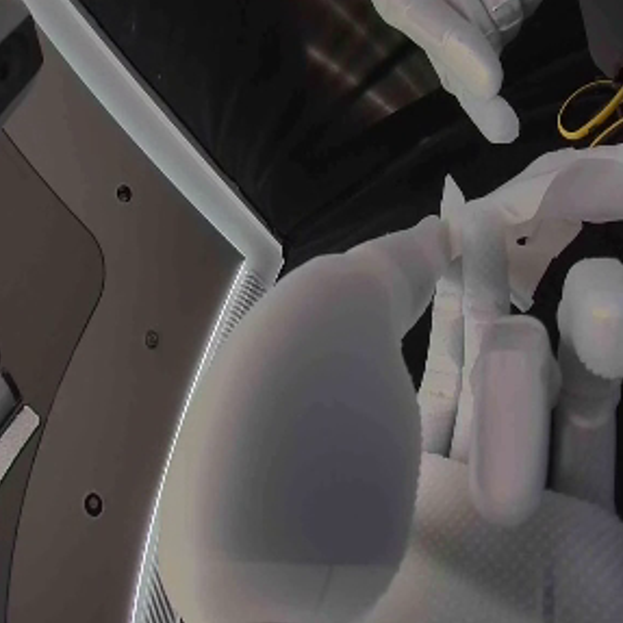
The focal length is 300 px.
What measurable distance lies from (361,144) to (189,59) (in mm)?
859

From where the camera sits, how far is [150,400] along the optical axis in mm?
1163

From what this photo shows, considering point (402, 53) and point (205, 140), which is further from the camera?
point (205, 140)

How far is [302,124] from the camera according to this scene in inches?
47.26

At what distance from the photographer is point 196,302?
4.476 ft

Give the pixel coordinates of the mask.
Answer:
[591,194]

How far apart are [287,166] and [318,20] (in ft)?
1.896

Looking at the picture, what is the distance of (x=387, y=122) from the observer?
104.9cm

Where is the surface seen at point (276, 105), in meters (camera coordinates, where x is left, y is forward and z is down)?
(0.179, 1.176, -0.702)

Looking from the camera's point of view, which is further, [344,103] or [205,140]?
[205,140]

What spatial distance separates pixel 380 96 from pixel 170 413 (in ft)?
4.351

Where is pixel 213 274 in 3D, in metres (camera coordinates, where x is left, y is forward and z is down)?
(0.483, 1.442, -0.142)

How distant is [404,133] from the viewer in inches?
41.33

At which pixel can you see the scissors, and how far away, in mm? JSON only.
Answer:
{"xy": [600, 118], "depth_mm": 173}

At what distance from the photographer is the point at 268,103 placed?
3.881 ft

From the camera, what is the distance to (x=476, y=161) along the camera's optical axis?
2.514ft

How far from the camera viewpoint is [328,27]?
0.884 metres

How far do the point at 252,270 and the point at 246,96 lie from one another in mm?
696
